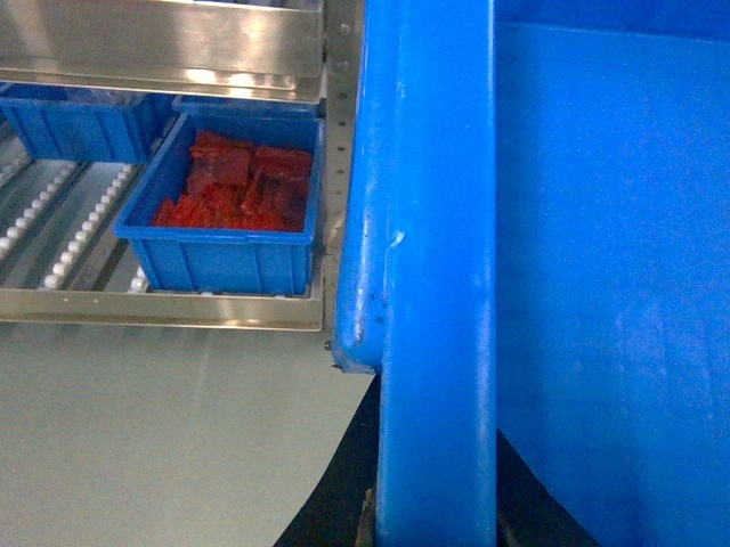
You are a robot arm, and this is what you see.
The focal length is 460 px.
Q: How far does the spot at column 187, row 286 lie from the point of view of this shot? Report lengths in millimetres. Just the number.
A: 893
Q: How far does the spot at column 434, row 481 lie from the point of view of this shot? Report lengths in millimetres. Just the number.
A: 61
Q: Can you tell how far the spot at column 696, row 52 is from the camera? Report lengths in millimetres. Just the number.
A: 268
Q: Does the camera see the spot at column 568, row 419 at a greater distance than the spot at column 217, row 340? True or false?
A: false
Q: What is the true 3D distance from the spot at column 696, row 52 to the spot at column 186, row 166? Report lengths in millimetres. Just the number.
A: 987
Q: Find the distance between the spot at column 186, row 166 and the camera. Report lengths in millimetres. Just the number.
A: 1033
